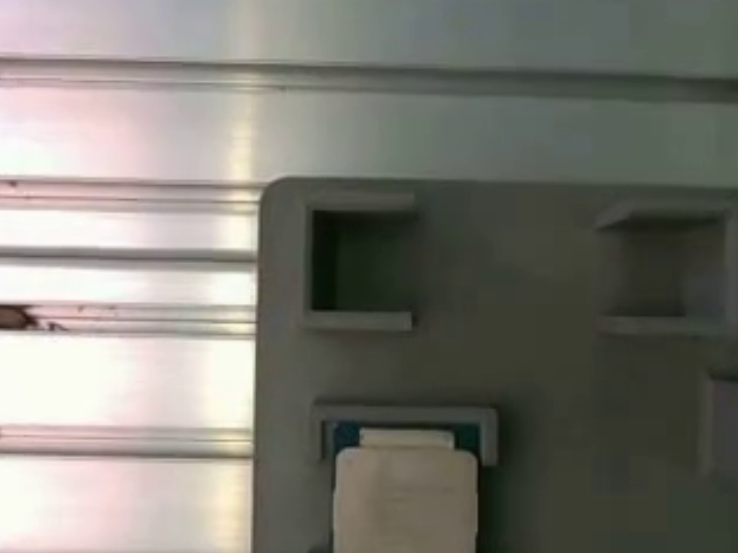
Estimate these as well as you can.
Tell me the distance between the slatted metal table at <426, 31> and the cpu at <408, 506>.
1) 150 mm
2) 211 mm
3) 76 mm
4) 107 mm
1

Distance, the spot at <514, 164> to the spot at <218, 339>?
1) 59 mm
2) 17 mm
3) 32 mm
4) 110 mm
4

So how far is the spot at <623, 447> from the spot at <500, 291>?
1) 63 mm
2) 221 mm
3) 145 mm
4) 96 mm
1

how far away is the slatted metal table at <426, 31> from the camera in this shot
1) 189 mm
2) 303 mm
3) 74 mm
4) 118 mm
2

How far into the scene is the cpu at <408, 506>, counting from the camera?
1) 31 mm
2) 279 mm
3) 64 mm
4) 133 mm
2

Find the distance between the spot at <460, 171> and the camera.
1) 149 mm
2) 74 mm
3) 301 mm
3

